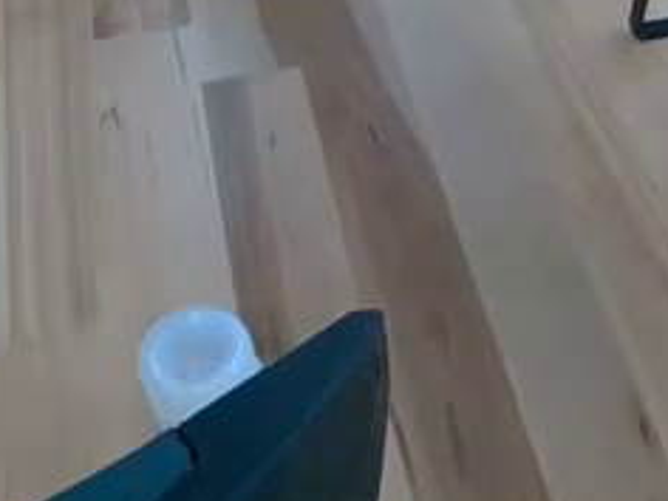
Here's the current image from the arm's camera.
(1) what's the gap in depth from pixel (103, 411) to pixel (35, 157)
Report lengths in cm. Just the number.
Solution: 7.0
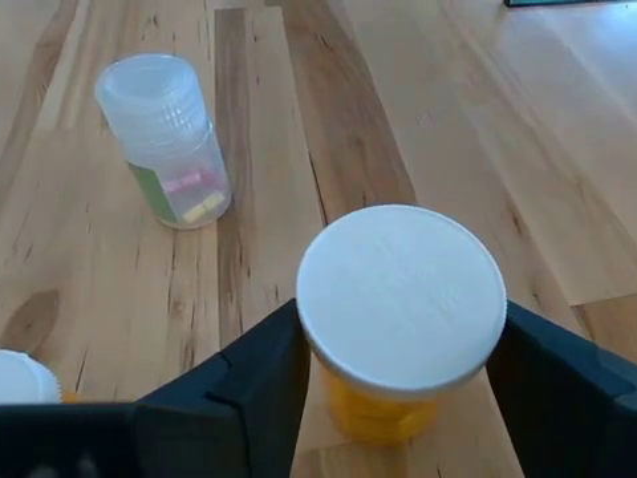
(2) what's the gap in depth from pixel (556, 446) to pixel (625, 270)
Report lengths in cm. Just the number.
Solution: 9.8
